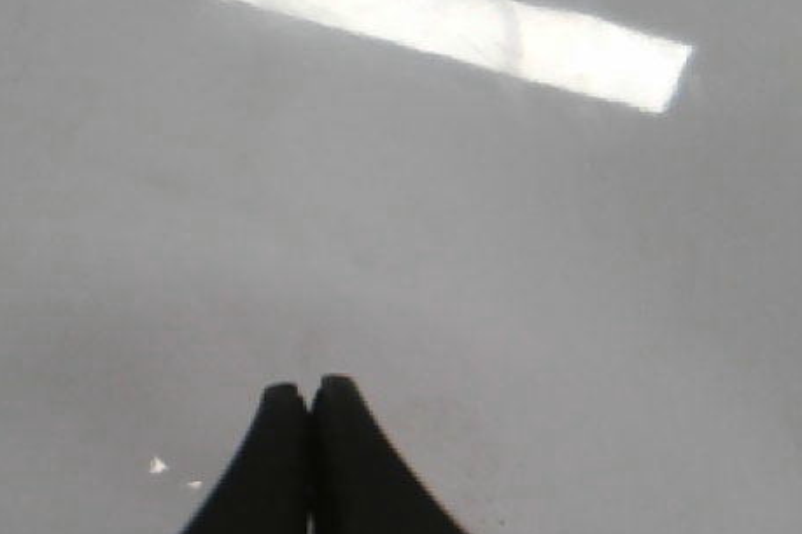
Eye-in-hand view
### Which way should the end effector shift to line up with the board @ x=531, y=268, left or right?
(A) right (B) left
A

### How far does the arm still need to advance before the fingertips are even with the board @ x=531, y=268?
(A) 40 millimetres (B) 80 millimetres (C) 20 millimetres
B

